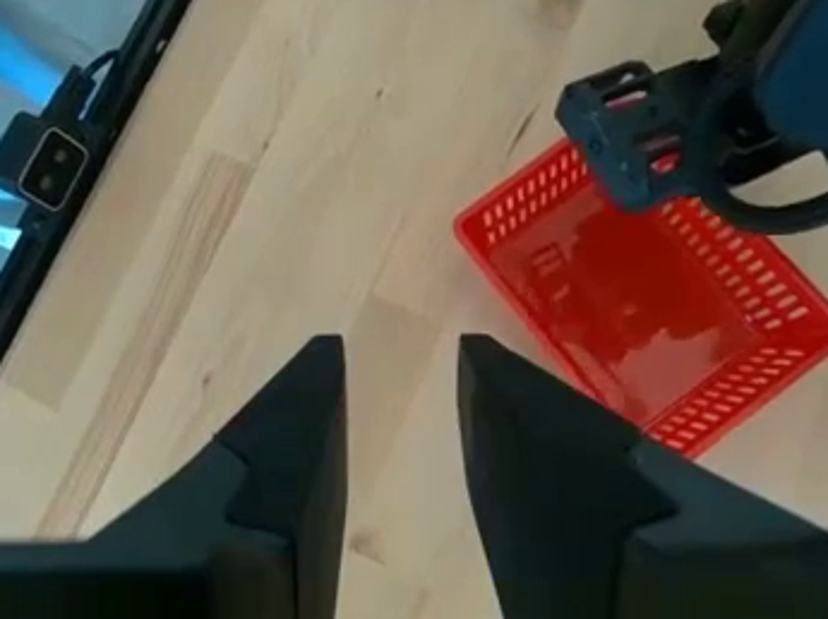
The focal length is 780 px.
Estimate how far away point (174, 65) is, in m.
0.518
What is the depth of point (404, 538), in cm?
41.1
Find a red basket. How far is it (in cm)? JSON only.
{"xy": [680, 317], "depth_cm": 41.2}
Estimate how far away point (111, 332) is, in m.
0.473
